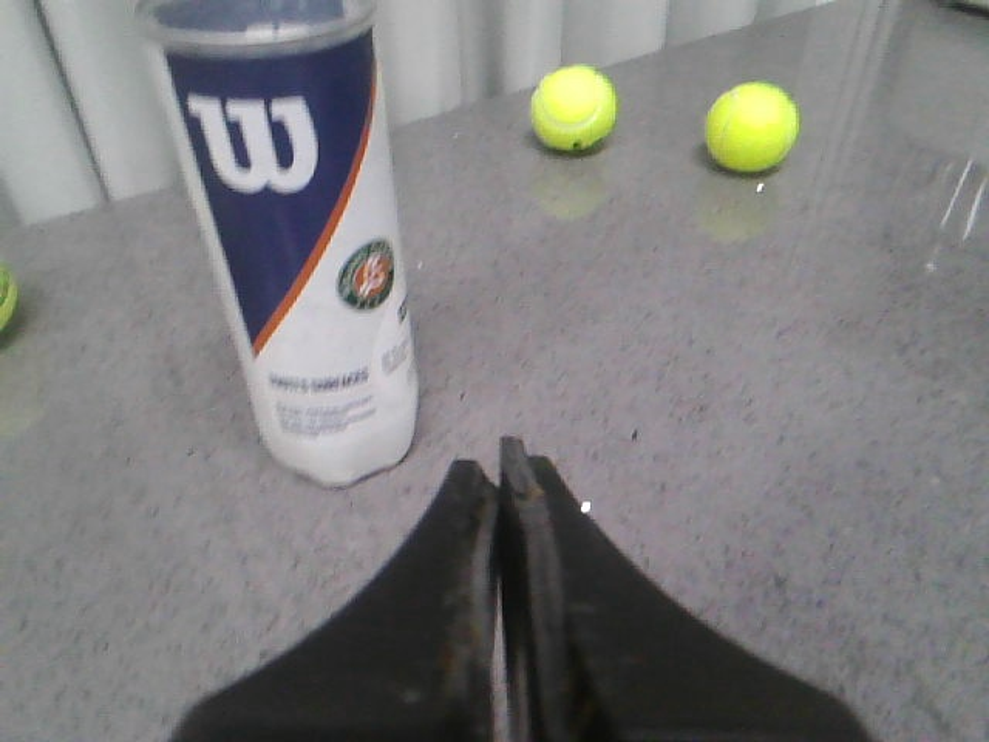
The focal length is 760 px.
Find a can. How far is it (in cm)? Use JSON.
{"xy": [269, 84], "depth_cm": 21.4}
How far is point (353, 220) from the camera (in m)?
0.25
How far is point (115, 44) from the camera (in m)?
0.50
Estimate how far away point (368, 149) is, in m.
0.24
